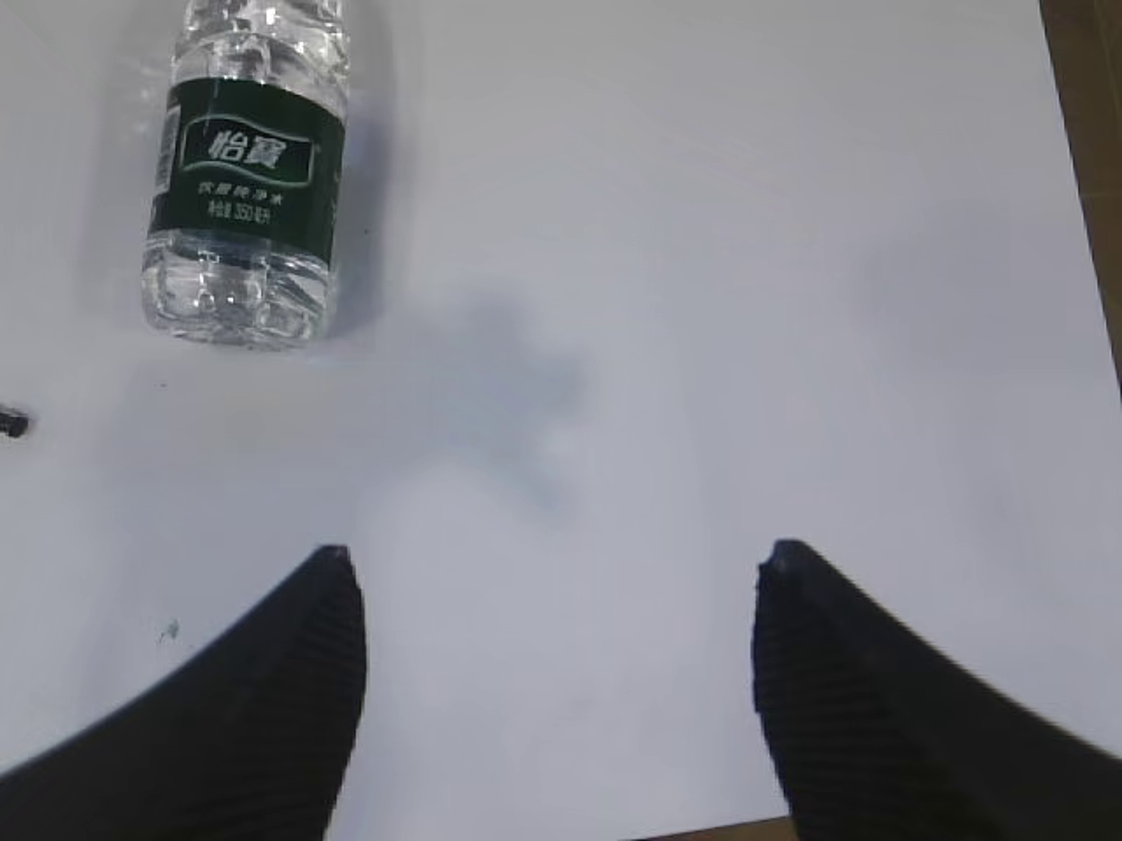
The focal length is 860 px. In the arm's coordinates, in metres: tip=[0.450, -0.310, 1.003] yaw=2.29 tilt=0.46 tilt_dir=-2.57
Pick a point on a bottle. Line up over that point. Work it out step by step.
Bottle: at (239, 272)
Where the gripper would land: (507, 470)
Gap right in the picture ≈ -0.090 m
Gap up in the picture ≈ 0.071 m
Picture right, in the arm's axes = (cos(yaw), sin(yaw)) = (cos(2.29), sin(2.29)) = (-0.659, 0.752)
Picture up, in the arm's axes = (-sin(yaw), cos(yaw)) = (-0.752, -0.659)
Move = gap right × picture right + gap up × picture up = -0.090 × (-0.659, 0.752) + 0.071 × (-0.752, -0.659) = (0.006, -0.114) m
Target = tip + move = (0.450, -0.310) + (0.006, -0.114) = (0.456, -0.424) m
Length of the move = √(0.006² + (-0.114)²) = 0.114 m
Lined up before moving (within 0.02 m)? 0.114 ≥ 0.02, so no
